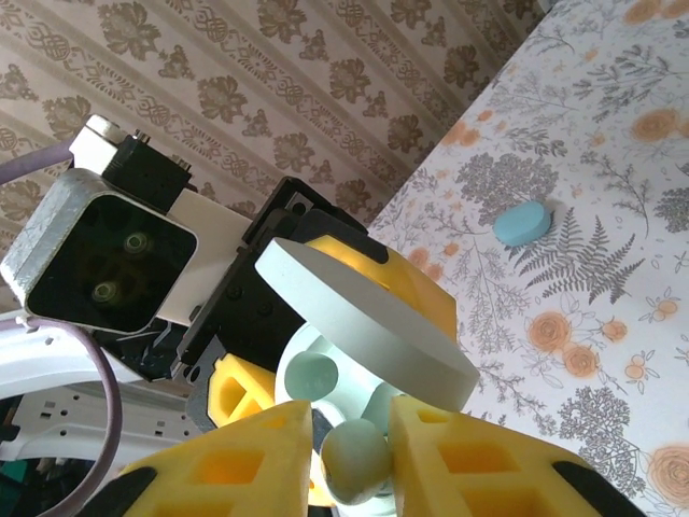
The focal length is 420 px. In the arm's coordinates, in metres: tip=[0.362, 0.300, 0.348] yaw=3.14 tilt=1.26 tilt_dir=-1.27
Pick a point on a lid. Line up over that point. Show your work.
Lid: at (364, 320)
Spot straight below the gripper: (352, 418)
Error right in the picture ≈ 0.020 m
Error up in the picture ≈ 0.009 m
Picture right, in the arm's axes = (cos(yaw), sin(yaw)) = (cos(3.14), sin(3.14)) = (-1.000, 0.002)
Picture up, in the arm's axes = (-sin(yaw), cos(yaw)) = (-0.002, -1.000)
Move = error right * picture right + error up * picture up = 0.020 * (-1.000, 0.002) + 0.009 * (-0.002, -1.000) = (-0.020, -0.009) m
Goal = tip + move = (0.362, 0.300) + (-0.020, -0.009) = (0.342, 0.291) m
Distance to move = sqrt((-0.020)^2 + (-0.009)^2) = 0.022 m
Already lined up (within 0.02 m)? 0.022 >= 0.02, so no
